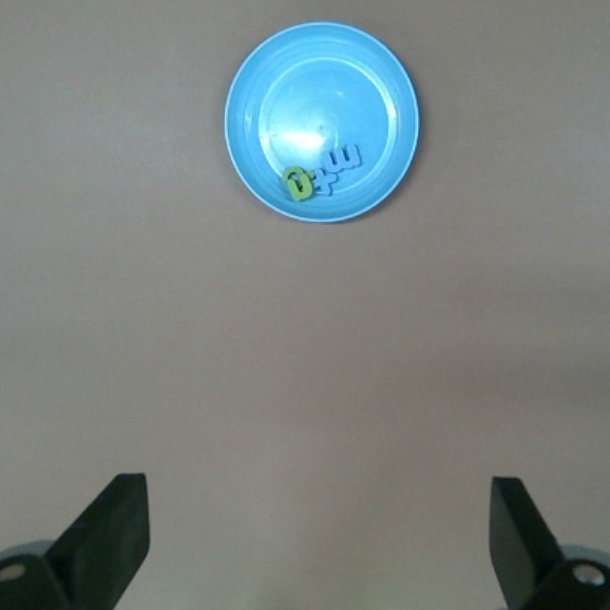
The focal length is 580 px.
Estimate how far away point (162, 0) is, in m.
0.604
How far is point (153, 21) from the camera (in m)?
0.608
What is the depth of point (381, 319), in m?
0.643
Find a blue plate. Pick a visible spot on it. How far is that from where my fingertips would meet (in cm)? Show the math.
Where the fingertips would meet: at (319, 509), depth: about 16.4 cm
Blue plate: at (322, 102), depth: about 60.8 cm
Forward = object depth - fingertip depth = 60.8 - 16.4 = 44.4 cm
Right of the fingertips: about -2.4 cm
Down from the fingertips: about -25.8 cm
Total distance = sqrt(forward^2 + right^2 + down^2) = sqrt(44.4^2 + (-2.4)^2 + (-25.8)^2) = 51.4 cm
